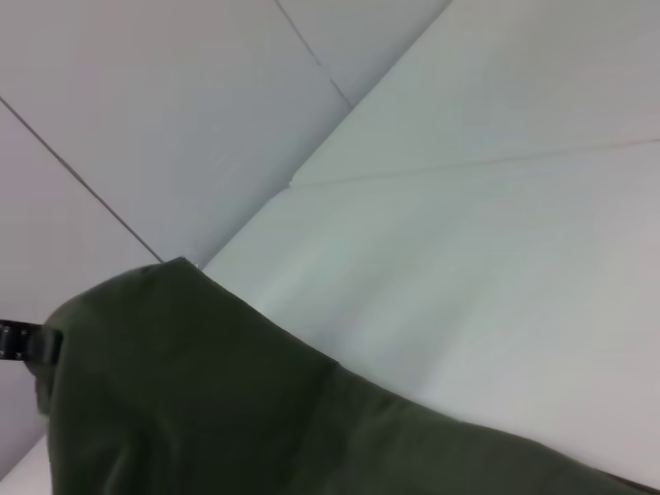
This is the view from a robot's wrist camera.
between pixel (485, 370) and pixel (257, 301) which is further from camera pixel (257, 301)
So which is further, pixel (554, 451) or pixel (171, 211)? pixel (171, 211)
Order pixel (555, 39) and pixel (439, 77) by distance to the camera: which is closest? pixel (555, 39)
